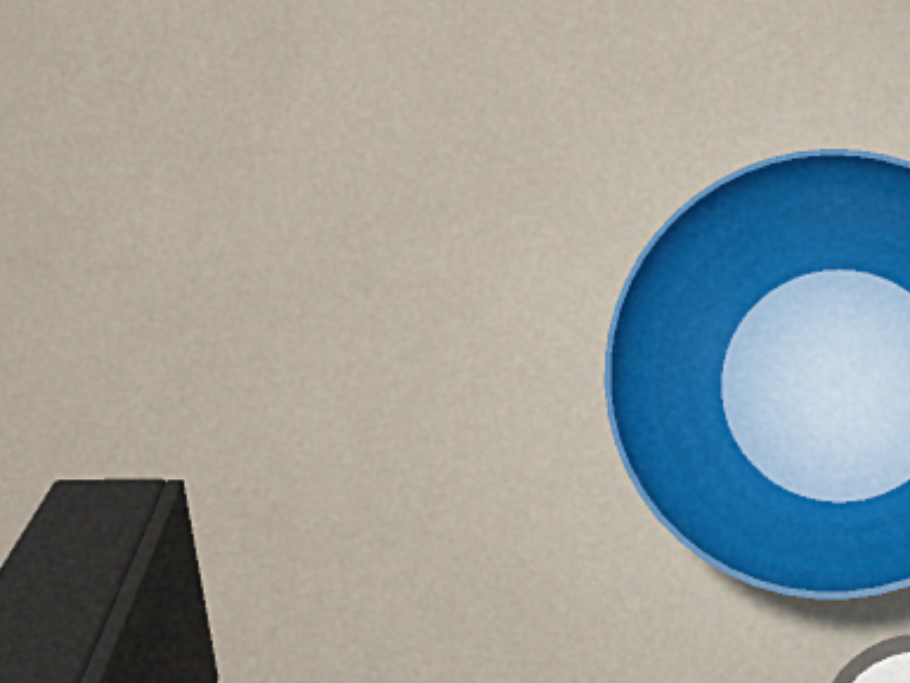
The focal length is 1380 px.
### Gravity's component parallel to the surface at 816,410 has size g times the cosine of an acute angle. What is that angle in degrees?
90

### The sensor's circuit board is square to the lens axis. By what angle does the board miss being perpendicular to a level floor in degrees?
64

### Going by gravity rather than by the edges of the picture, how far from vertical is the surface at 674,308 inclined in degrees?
45

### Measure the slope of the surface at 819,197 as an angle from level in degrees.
48

